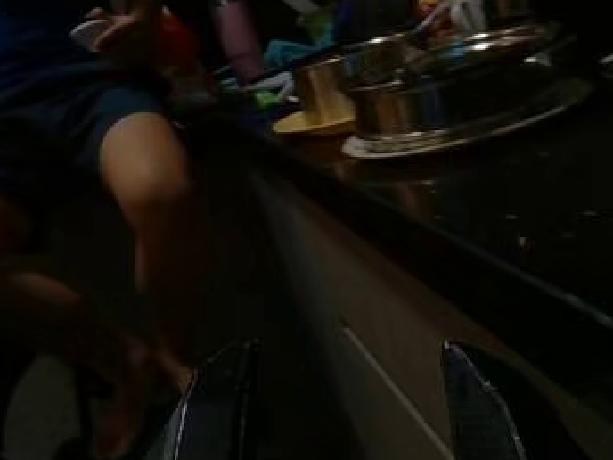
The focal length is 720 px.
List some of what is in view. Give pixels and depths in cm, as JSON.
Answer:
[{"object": "seated person", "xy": [43, 141], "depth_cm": 115.4}]

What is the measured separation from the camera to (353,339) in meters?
0.838

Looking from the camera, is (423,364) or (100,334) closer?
(423,364)

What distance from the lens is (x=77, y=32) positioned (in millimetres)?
1173

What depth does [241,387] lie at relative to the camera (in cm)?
9.1

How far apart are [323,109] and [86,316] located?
23.36 inches

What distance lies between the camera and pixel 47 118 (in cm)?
114.6

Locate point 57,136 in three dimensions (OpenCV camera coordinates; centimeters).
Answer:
(-39.7, -14.9, 114.5)

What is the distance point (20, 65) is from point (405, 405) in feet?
2.886

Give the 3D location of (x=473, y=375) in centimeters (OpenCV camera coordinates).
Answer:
(2.3, 2.0, 9.9)

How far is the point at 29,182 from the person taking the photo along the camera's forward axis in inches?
43.86

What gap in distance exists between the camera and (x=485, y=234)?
34.0cm

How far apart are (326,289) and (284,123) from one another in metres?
0.226

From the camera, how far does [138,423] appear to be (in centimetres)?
114.6

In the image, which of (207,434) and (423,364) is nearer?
(207,434)

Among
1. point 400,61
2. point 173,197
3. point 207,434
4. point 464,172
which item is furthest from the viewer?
point 173,197

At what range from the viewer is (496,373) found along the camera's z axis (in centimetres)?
9.7

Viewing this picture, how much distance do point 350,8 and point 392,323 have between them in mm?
763
